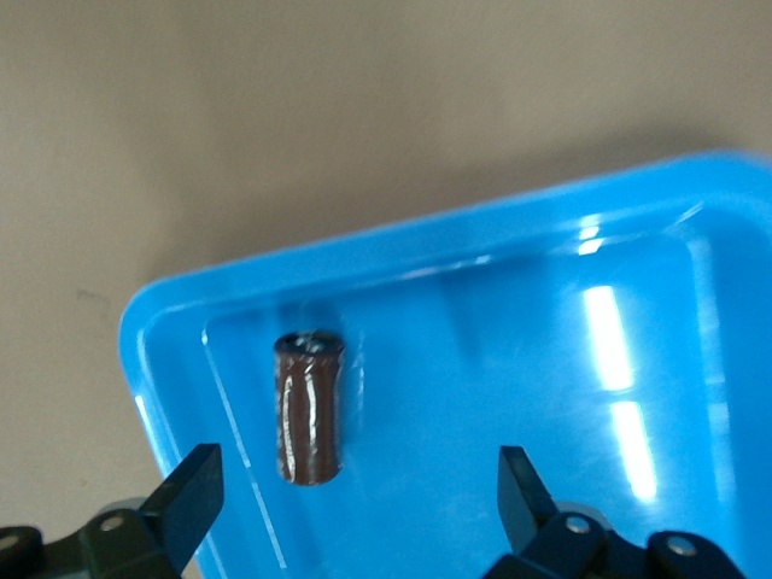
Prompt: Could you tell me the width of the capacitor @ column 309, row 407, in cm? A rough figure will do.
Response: 3

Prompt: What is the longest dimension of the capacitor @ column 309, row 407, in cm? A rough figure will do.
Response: 7

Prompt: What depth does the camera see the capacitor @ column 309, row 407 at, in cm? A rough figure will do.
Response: 19

